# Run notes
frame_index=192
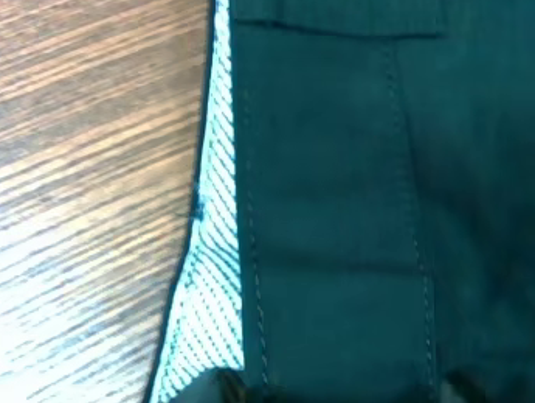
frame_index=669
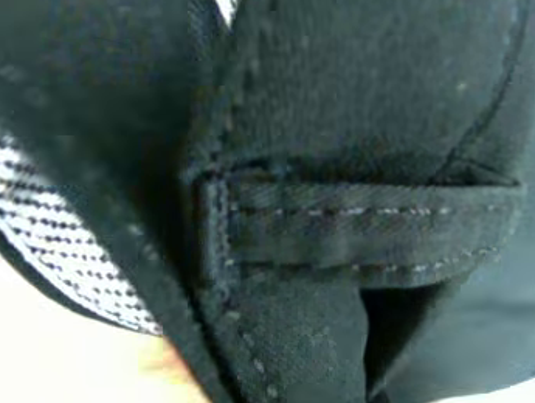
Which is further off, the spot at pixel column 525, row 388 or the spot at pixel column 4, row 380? The spot at pixel column 525, row 388.
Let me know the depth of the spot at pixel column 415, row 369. ~338 millimeters.
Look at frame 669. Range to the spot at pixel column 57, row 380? ~246 millimeters.
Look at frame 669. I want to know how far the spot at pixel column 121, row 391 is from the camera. ~259 millimeters.
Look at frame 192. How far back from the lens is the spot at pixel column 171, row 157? ~117 millimeters.
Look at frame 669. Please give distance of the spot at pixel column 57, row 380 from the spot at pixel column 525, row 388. ~355 millimeters.
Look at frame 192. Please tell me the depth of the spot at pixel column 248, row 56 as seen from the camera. ~116 millimeters.
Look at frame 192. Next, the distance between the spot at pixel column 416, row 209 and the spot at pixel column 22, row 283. ~84 millimeters.
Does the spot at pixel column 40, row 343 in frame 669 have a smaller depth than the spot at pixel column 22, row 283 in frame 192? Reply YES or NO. NO.
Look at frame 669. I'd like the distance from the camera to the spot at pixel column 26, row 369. ~241 millimeters.
